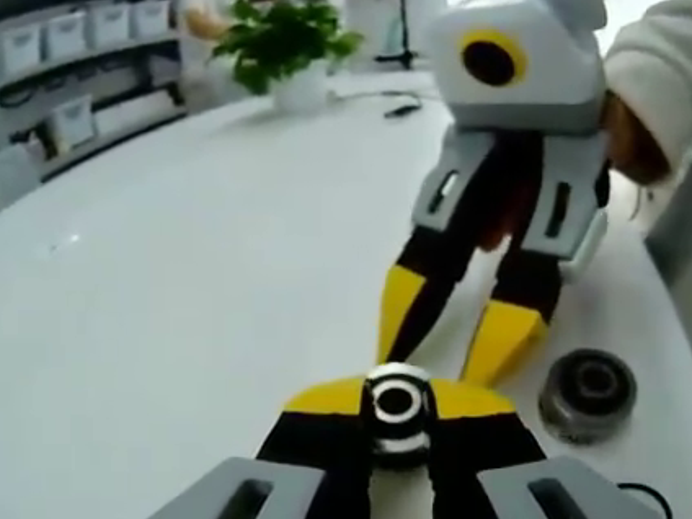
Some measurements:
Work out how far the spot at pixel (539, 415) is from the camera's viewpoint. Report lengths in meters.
approximately 0.120 meters
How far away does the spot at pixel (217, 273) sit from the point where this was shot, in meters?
approximately 0.243 meters
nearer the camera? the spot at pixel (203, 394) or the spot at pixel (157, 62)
the spot at pixel (203, 394)
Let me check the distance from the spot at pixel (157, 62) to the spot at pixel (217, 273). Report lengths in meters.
approximately 2.831 meters
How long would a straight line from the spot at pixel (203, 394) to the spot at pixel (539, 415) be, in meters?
approximately 0.155 meters
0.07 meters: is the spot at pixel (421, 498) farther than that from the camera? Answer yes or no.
yes
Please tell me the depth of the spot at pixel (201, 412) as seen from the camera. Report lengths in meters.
approximately 0.146 meters
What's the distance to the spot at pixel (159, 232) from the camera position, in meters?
approximately 0.315 meters
